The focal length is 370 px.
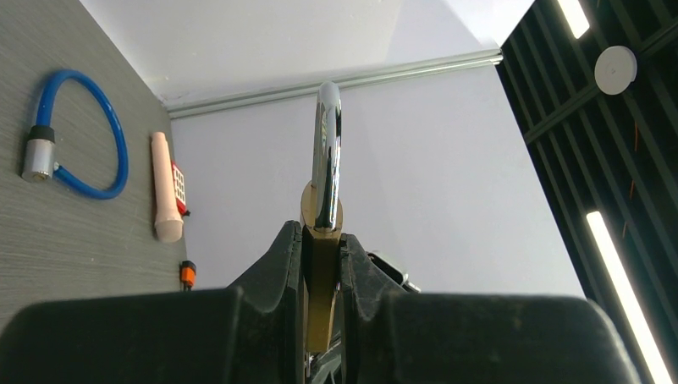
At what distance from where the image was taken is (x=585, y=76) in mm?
2272

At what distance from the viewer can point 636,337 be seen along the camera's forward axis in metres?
2.061

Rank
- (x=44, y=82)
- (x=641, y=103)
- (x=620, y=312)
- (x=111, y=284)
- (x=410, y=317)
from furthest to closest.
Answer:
(x=620, y=312)
(x=641, y=103)
(x=111, y=284)
(x=44, y=82)
(x=410, y=317)

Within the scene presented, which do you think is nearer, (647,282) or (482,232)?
(482,232)

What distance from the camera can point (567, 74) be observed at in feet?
7.650

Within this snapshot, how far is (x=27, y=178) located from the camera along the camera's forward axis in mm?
365

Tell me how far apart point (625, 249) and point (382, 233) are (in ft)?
6.508

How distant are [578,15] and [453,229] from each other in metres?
2.142

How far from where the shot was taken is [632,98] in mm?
2034

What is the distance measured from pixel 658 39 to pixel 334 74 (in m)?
1.951

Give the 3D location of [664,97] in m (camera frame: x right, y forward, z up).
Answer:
(1.703, 1.924, 0.494)

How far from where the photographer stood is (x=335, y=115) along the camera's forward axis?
11.6 cm

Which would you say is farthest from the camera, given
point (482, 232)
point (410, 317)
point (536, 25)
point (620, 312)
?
point (536, 25)

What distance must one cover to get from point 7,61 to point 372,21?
2.222 ft

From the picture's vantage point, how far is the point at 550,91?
2.448m

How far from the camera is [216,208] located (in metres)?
0.900

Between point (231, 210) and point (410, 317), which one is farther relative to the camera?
point (231, 210)

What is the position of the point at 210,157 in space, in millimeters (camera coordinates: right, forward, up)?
(-331, 936, 88)

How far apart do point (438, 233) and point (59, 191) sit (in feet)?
2.536

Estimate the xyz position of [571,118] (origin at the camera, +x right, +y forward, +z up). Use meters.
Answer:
(1.493, 2.350, 0.469)

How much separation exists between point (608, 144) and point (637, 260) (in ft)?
2.263

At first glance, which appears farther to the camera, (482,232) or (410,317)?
(482,232)

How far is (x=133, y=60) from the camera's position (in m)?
0.741
